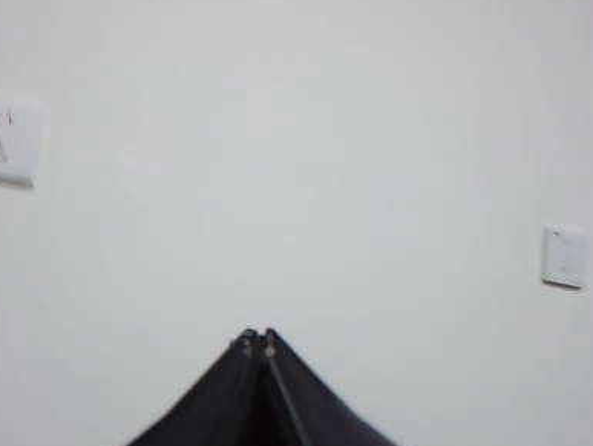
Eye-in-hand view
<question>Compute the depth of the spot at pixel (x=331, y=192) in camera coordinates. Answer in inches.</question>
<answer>Roughly 32.1 inches.</answer>
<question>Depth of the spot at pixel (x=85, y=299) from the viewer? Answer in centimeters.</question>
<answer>Roughly 68.3 centimeters.</answer>
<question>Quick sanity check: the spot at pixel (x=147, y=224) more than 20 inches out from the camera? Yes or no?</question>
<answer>Yes.</answer>
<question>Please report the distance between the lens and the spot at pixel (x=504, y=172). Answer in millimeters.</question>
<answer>Roughly 907 millimeters.</answer>
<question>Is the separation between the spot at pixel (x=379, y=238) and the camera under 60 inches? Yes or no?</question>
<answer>Yes.</answer>
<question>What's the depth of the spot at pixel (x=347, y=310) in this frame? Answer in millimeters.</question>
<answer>Roughly 800 millimeters.</answer>
